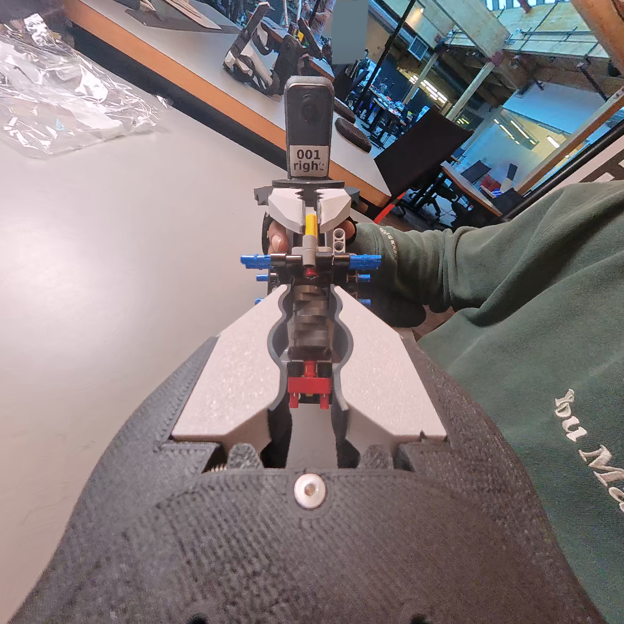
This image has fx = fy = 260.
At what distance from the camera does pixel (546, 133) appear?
Roughly 471.5 cm from the viewpoint.
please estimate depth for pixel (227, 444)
Pixel (227, 444) sits about 6.3 cm away.
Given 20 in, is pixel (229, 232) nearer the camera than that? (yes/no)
yes
